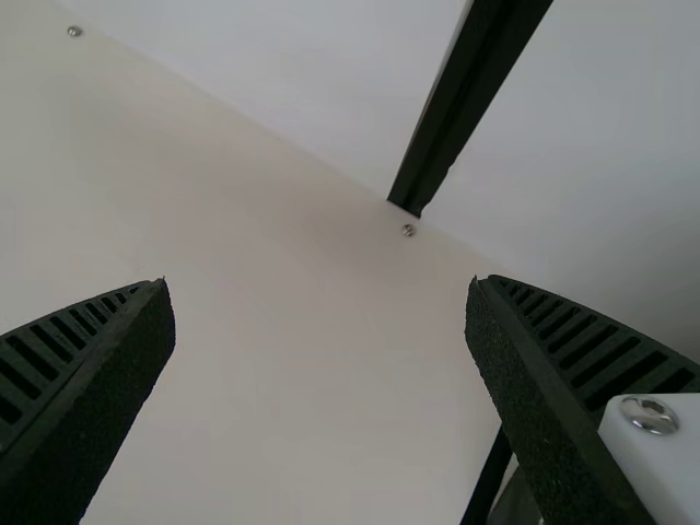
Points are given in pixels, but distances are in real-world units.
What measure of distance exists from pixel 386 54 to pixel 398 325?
0.229m

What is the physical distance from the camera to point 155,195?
41.6 centimetres

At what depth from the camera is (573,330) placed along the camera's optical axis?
85 mm

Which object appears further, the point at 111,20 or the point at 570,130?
the point at 111,20

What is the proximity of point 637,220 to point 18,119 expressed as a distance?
0.566 metres

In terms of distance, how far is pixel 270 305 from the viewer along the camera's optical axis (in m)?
0.390

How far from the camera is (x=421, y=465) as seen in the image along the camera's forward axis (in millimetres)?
356

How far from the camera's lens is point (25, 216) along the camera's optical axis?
39.0cm

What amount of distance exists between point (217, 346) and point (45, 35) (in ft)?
1.326

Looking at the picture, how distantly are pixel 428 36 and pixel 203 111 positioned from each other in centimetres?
27.9

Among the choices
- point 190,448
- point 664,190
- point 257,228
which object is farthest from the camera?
point 257,228

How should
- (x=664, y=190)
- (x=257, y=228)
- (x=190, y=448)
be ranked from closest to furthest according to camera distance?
(x=664, y=190)
(x=190, y=448)
(x=257, y=228)

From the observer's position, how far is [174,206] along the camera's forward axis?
415 millimetres

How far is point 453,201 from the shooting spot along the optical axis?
1.311 ft

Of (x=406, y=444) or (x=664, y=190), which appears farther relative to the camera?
(x=406, y=444)

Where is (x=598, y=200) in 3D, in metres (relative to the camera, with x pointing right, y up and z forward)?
(0.183, 0.045, 0.314)

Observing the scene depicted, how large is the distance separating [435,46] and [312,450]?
0.315 meters

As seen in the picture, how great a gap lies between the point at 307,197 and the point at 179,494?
0.283m

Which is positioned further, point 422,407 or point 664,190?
point 422,407

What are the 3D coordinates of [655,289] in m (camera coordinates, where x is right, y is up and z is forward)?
(0.253, -0.023, 0.352)

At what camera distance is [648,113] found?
0.248 meters

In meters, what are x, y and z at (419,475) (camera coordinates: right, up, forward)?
(0.057, -0.176, 0.353)

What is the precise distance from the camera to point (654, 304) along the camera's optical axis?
1.206 ft
